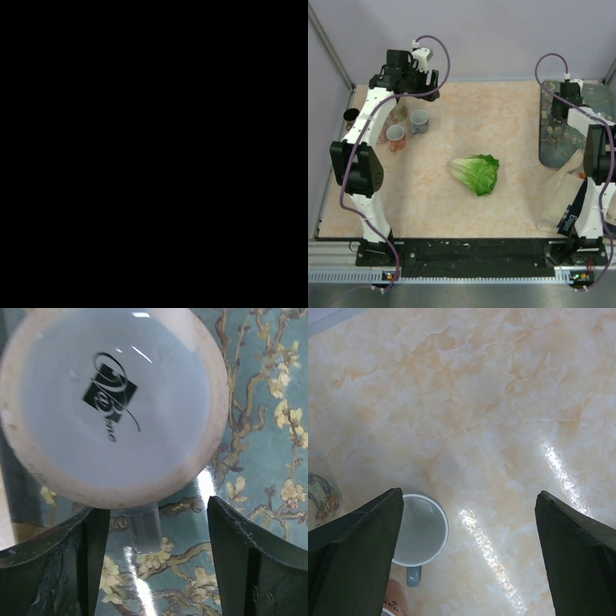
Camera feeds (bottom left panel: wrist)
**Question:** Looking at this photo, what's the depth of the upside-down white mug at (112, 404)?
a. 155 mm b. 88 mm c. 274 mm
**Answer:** b.

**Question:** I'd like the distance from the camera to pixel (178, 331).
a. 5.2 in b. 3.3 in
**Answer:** b.

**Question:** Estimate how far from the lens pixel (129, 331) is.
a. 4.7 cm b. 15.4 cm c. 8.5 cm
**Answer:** c.

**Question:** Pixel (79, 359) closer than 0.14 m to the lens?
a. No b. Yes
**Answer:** b.

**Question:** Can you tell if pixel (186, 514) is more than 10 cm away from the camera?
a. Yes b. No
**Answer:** a.

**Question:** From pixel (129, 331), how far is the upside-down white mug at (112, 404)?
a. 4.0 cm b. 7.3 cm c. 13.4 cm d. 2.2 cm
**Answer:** d.

